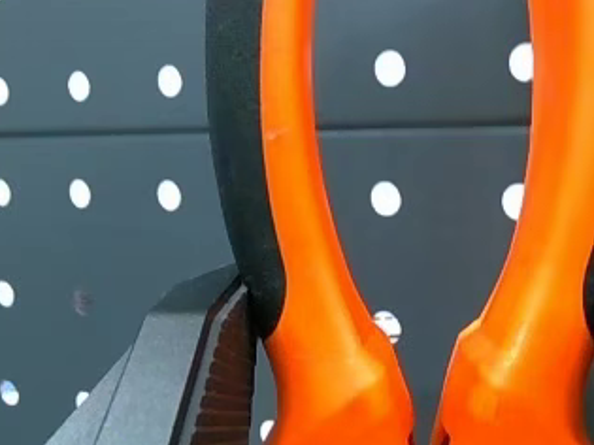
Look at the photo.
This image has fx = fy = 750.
farther of pixel column 159, row 72 and pixel column 310, row 421: Pixel column 159, row 72.
farther item, pixel column 231, row 63 vs pixel column 102, row 247: Pixel column 102, row 247.
depth to pixel column 523, row 236: 8 cm.
depth of pixel column 276, row 264: 8 cm.
camera depth of pixel column 123, row 251: 16 cm.
distance pixel column 231, row 63 to pixel column 523, row 236: 4 cm.
